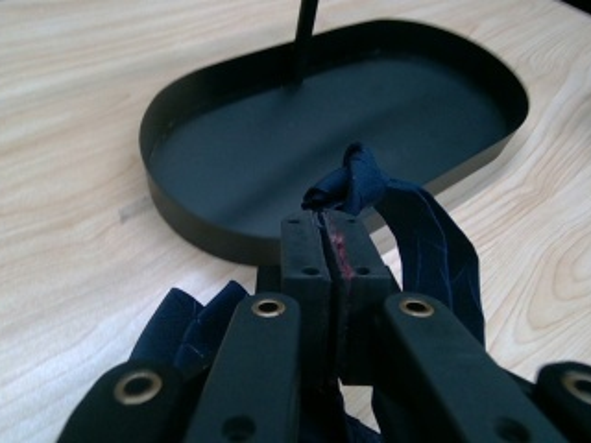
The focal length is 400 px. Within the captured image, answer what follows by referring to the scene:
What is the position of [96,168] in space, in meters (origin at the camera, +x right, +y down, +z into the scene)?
(-0.122, -0.032, 0.241)

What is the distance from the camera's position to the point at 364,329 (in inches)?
3.16

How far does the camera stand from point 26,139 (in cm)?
24.7

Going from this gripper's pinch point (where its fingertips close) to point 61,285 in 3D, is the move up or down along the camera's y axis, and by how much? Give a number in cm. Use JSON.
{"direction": "down", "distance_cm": 2.4}

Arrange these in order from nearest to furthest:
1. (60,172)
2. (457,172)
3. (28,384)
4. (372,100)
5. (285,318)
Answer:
(285,318) < (28,384) < (60,172) < (457,172) < (372,100)

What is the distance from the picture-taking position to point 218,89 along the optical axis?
0.28 metres

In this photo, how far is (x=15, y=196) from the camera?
22.1 cm

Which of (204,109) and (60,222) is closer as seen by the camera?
(60,222)

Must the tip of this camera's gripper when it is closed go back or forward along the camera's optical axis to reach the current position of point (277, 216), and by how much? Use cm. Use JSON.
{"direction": "forward", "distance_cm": 12.3}

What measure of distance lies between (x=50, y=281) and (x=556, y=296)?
0.28 meters

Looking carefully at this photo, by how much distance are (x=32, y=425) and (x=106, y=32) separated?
30.3cm

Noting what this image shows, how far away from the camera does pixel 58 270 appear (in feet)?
0.65

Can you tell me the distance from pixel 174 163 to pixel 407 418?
218 mm

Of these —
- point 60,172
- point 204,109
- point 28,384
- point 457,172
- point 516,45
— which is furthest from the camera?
point 516,45

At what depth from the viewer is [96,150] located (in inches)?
9.86

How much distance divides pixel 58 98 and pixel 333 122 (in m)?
0.20

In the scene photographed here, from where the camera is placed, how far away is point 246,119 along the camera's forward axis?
11.18 inches

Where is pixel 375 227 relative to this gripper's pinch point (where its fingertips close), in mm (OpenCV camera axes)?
(43, -4, 129)

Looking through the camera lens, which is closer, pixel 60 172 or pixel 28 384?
pixel 28 384

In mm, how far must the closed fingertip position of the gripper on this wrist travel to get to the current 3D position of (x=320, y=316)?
36

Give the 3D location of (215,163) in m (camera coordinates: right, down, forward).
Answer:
(-0.051, -0.037, 0.254)

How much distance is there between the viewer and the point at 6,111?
0.26 m

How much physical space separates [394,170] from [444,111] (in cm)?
8.9

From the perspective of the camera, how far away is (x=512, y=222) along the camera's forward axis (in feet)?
0.88

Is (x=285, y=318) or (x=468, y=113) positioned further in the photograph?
(x=468, y=113)

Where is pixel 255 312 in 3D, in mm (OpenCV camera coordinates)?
(-7, 16, 70)

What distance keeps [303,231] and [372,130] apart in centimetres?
21.8
